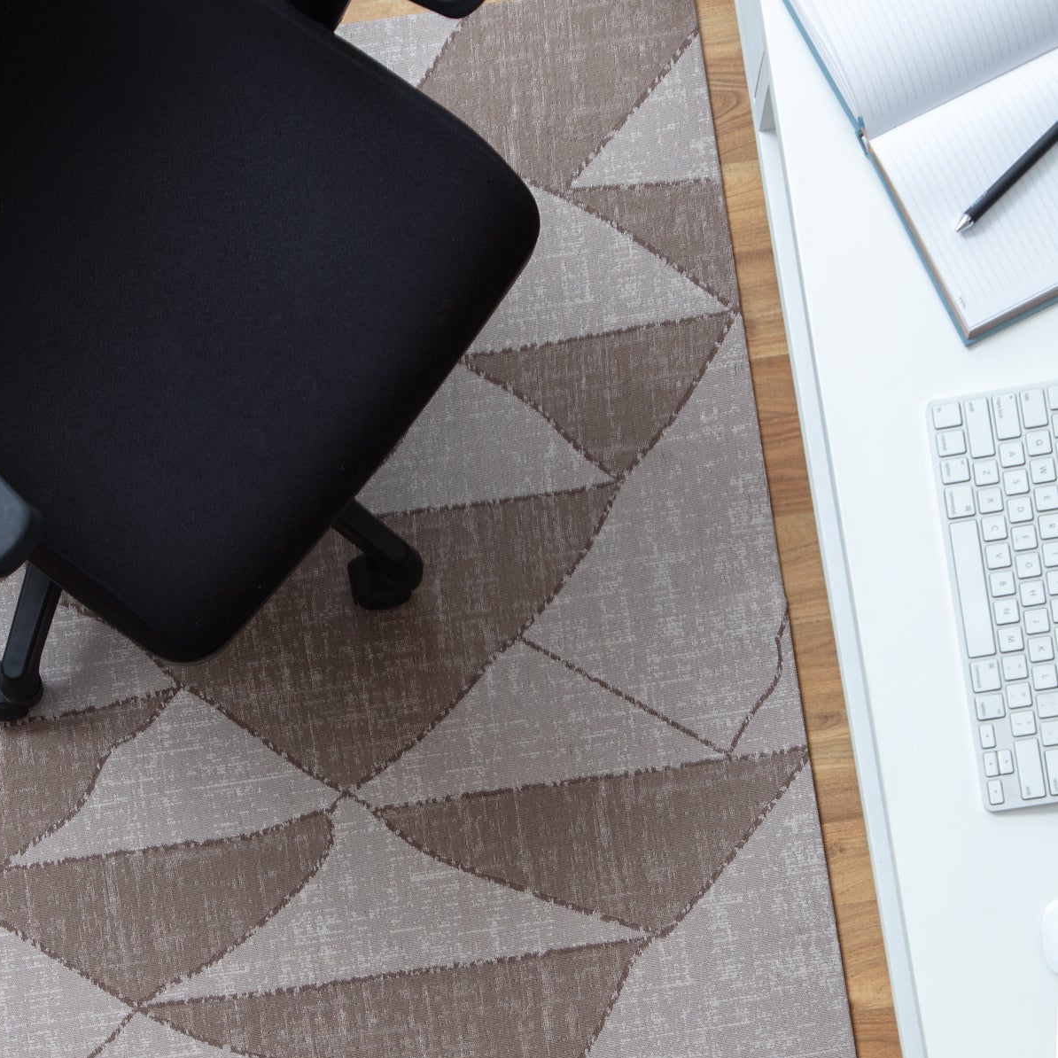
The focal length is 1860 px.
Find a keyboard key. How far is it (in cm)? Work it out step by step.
Position in the image: (972, 590)
Opposite edges: (962, 524), (982, 657)
Apparent span = sqrt((982 - 962)^2 + (657 - 524)^2) = 134 px
Real span ≈ 9.5 cm
Distance = focal length * real span / apparent span = 1860 * 9.5 / 134 = 131.9 cm
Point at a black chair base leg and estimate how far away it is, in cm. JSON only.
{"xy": [19, 655], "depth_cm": 171.9}
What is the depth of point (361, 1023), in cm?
174.9
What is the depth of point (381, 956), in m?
1.756
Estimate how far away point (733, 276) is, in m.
1.817
